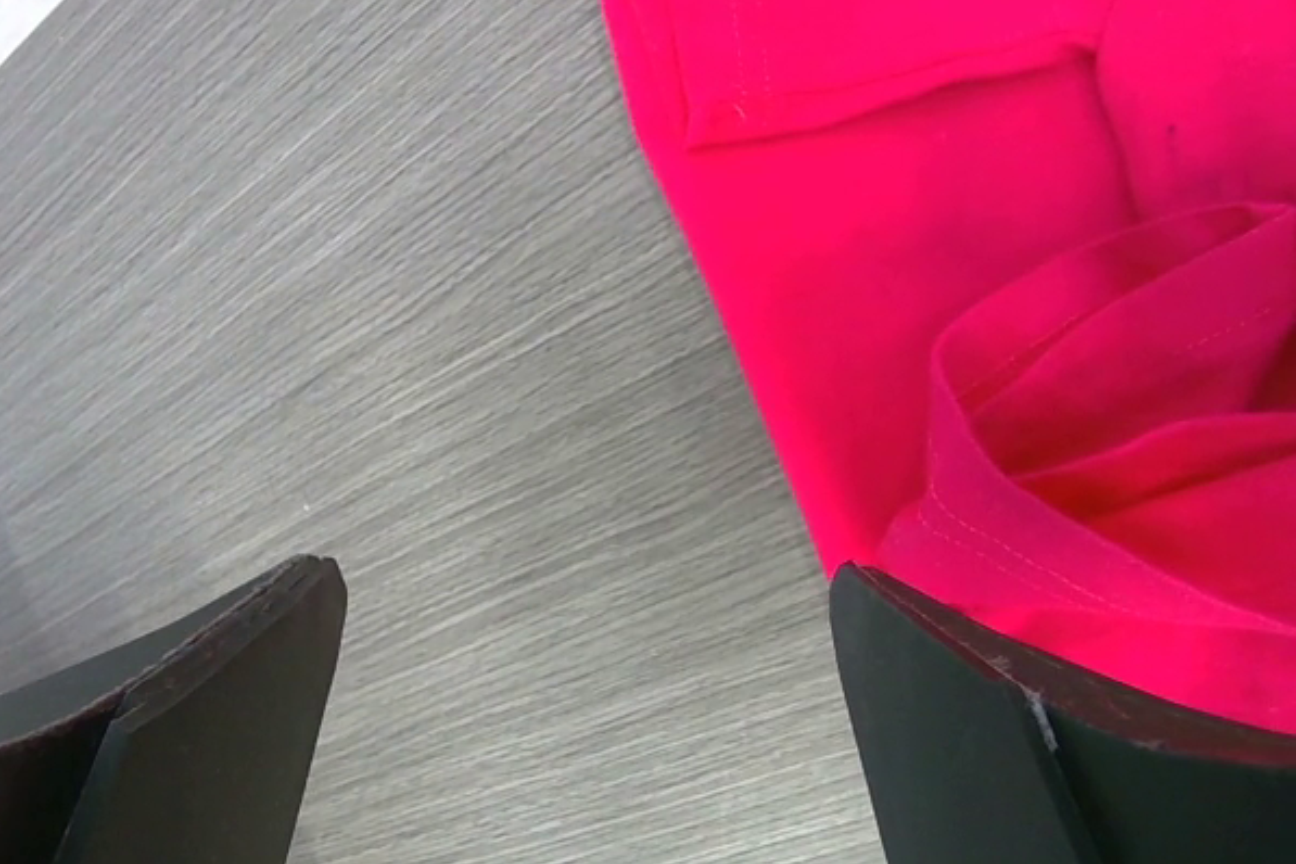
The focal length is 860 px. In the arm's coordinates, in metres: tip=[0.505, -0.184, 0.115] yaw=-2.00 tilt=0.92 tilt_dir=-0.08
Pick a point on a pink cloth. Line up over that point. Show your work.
Pink cloth: pixel (980, 189)
Where the gripper would land: (729, 535)
Error right in the picture ≈ 0.064 m
Error up in the picture ≈ 0.086 m
Picture right, in the arm's axes = (cos(yaw), sin(yaw)) = (cos(-2.00), sin(-2.00)) = (-0.416, -0.909)
Picture up, in the arm's axes = (-sin(yaw), cos(yaw)) = (0.909, -0.416)
Move = error right * picture right + error up * picture up = 0.064 * (-0.416, -0.909) + 0.086 * (0.909, -0.416) = (0.052, -0.094) m
New position = tip + move = (0.505, -0.184) + (0.052, -0.094) = (0.557, -0.278) m
Distance to move = sqrt(0.052^2 + (-0.094)^2) = 0.107 m
Lined up to begin with (within 0.02 m)? 0.107 >= 0.02, so no
